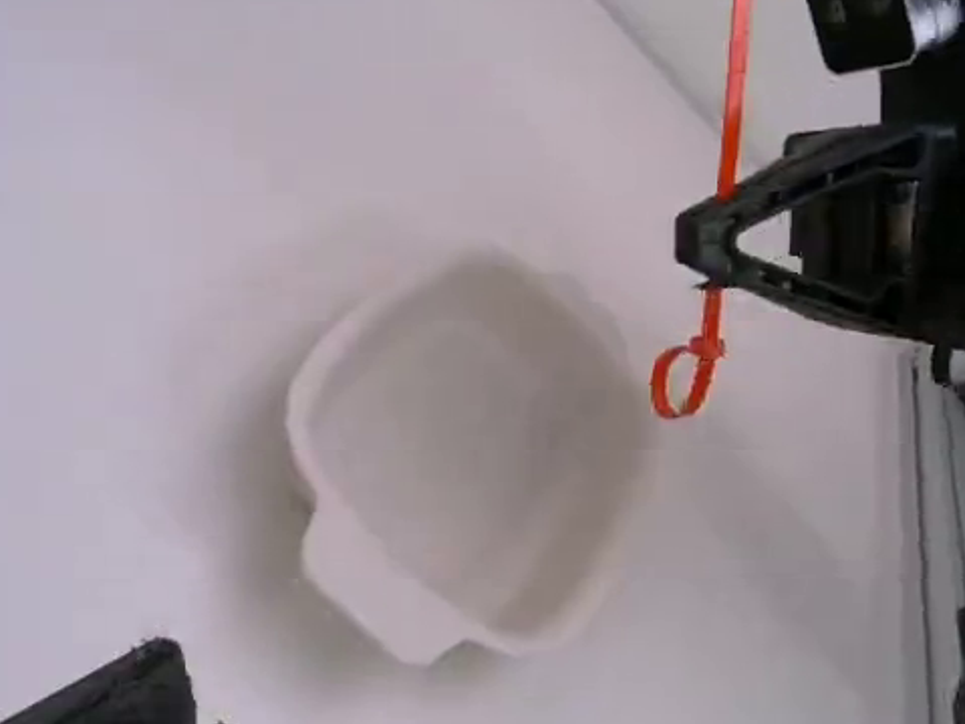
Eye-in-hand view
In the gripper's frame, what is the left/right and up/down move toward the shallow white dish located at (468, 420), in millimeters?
50 mm left; 103 mm down
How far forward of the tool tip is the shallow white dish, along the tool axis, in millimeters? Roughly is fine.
258 mm
